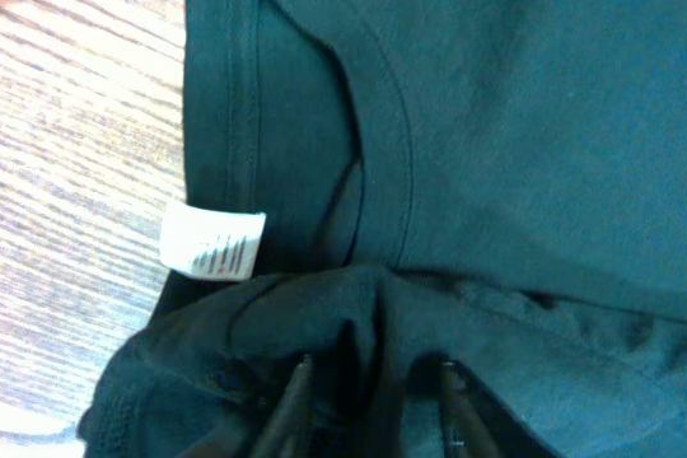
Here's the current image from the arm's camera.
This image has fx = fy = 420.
Q1. Exercise: find the lateral displacement from the fingertips to the black garment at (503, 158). I need it in millimeters. Tell me briefly.
A1. 48 millimetres to the right, approximately.

Q2. To aim straight at the black garment, how far up or down in the end effector's frame should the gripper travel (millimeters)? Tell me briefly.
A2. It's 27 millimetres up.

Q3. How far is the black garment beyond where the jaws currently end, along the gripper axis (millimeters)? Tell me briefly.
A3. 84 millimetres more.

